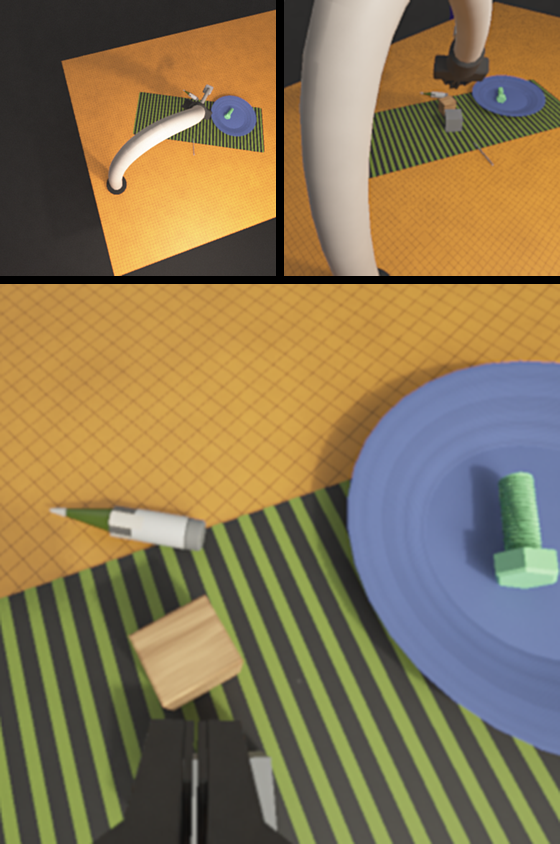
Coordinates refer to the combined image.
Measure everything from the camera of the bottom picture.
(1) Can you tell how far the block near <187, 653> is from the camera?
Solution: around 18.8 centimeters
(2) From the camera, how far is the bolt near <522, 537>?
Solution: around 25.3 centimeters
(3) Determine whether the marker near <142, 525> is located at a distance greater than 30 centimeters from the camera. (yes/no)
Solution: no
(4) Pixel <348, 551> — depth?
Solution: around 26.3 centimeters
(5) Find the depth of pixel <174, 322>.
Solution: around 31.2 centimeters
